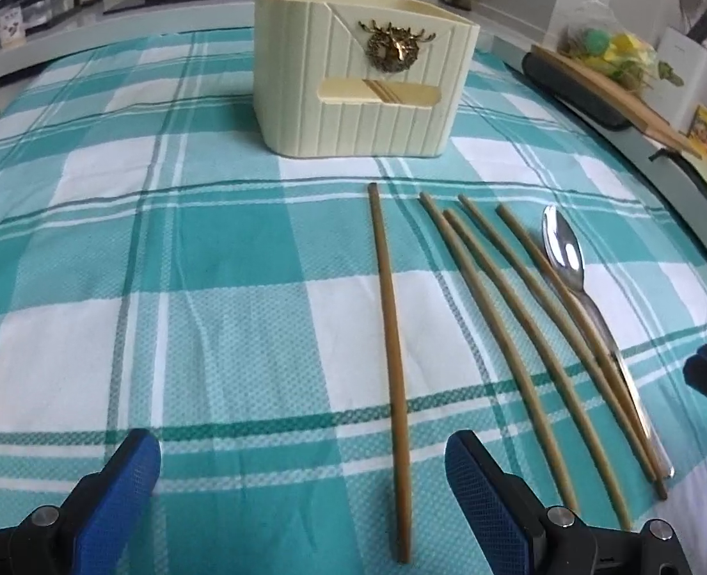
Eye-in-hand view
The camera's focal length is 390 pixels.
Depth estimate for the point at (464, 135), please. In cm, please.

about 36.6 centimetres

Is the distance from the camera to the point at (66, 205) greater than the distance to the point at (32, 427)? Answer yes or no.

yes

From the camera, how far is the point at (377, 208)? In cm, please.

about 25.2 centimetres

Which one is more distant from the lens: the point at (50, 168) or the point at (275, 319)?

the point at (50, 168)

